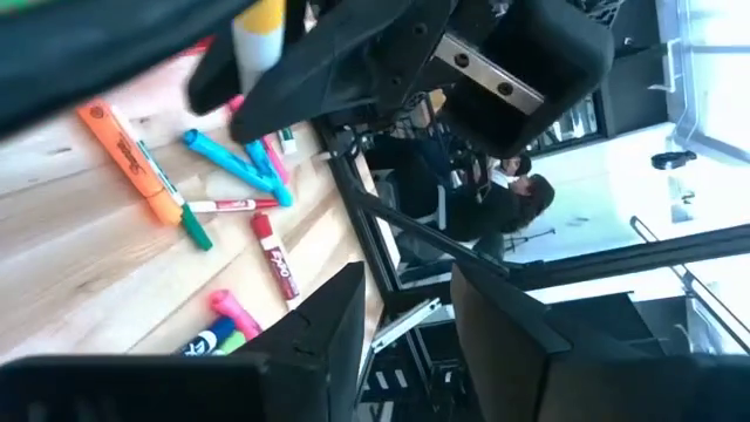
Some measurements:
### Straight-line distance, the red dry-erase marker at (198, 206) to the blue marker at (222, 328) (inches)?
4.4 inches

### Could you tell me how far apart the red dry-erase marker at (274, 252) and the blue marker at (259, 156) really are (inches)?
4.4 inches

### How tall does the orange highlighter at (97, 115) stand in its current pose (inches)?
0.7 inches

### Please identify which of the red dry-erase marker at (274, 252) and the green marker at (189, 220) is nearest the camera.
The green marker

